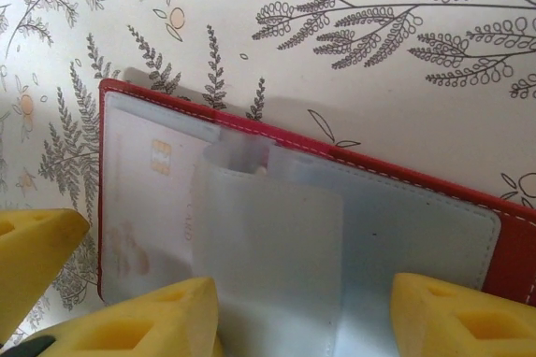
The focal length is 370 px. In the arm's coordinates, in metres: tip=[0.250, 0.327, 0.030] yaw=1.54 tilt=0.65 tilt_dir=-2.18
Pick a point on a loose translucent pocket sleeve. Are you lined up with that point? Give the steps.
Loose translucent pocket sleeve: pixel (271, 247)
Going straight down, the gripper lands at: (331, 273)
Gap right in the picture ~ -0.018 m
Gap up in the picture ~ 0.006 m
Picture right, in the arm's axes = (cos(yaw), sin(yaw)) = (cos(1.54), sin(1.54)) = (0.031, 1.000)
Picture up, in the arm's axes = (-sin(yaw), cos(yaw)) = (-1.000, 0.031)
Move = gap right * picture right + gap up * picture up = -0.018 * (0.031, 1.000) + 0.006 * (-1.000, 0.031) = (-0.007, -0.018) m
Target = tip + move = (0.250, 0.327) + (-0.007, -0.018) = (0.243, 0.309) m
Length of the move = sqrt((-0.007)**2 + (-0.018)**2) = 0.019 m
Lined up (within 0.02 m)? 0.019 < 0.02, so yes
